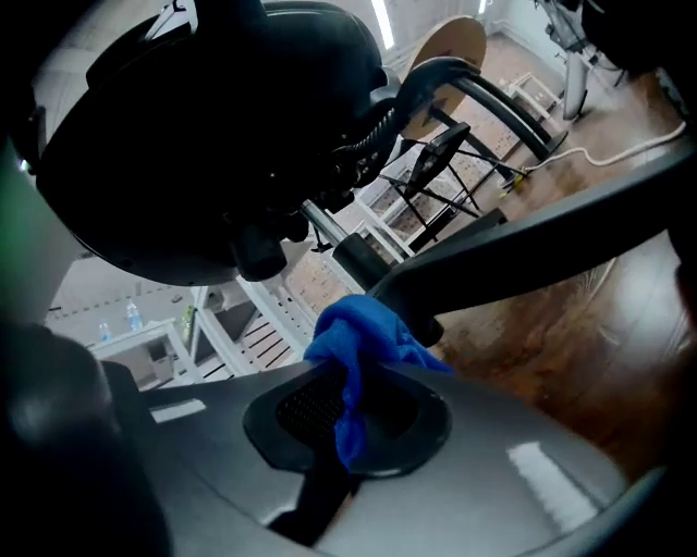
### Can you measure the point at (407,248) to the point at (394,376)? Give it in mm. Use a full sentence.
Going straight from the point at (407,248) to the point at (394,376) covers 1938 millimetres.

### Between the blue cloth and the point at (493,349), which is further from where the shot was taken? Use a full sentence. Not visible? Then just say "n/a".
When the point at (493,349) and the blue cloth are compared by camera distance, the farther is the point at (493,349).

### The point at (382,271) and the point at (260,347): which of them is farther from the lens? Use a full sentence.
Of the two, the point at (382,271) and the point at (260,347), the farther is the point at (260,347).

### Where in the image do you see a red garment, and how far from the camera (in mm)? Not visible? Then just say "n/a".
n/a

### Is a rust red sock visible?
no

